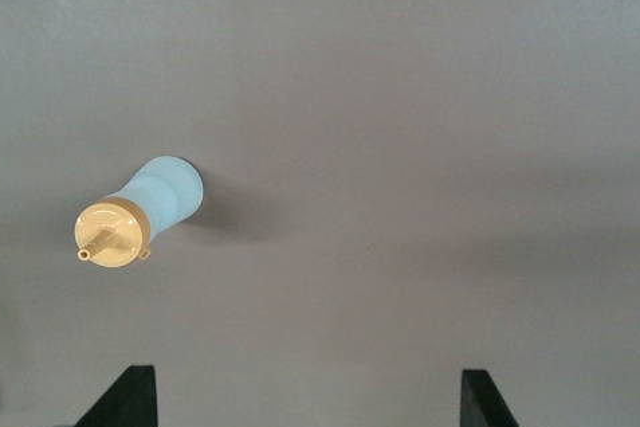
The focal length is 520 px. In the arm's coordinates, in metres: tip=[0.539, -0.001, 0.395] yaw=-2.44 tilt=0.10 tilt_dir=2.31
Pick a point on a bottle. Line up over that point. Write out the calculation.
Bottle: pixel (116, 230)
Going straight down, the gripper lands at: (331, 167)
Gap right in the picture ≈ -0.164 m
Gap up in the picture ≈ -0.019 m
Picture right, in the arm's axes = (cos(yaw), sin(yaw)) = (cos(-2.44), sin(-2.44)) = (-0.764, -0.645)
Picture up, in the arm's axes = (-sin(yaw), cos(yaw)) = (0.645, -0.764)
Move = gap right × picture right + gap up × picture up = -0.164 × (-0.764, -0.645) + (-0.019) × (0.645, -0.764) = (0.113, 0.120) m
New position = tip + move = (0.539, -0.001) + (0.113, 0.120) = (0.652, 0.119) m
Distance to move = √(0.113² + 0.120²) = 0.165 m
Lined up before moving (within 0.02 m)? 0.165 ≥ 0.02, so no
